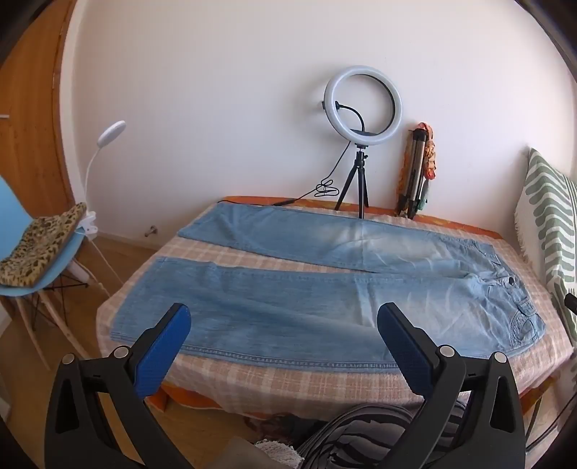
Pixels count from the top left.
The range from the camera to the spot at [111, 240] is 121.9 centimetres.
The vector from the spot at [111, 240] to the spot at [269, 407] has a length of 156.1 centimetres.
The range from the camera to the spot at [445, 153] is 55.8 centimetres.
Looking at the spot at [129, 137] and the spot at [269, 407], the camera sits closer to the spot at [269, 407].
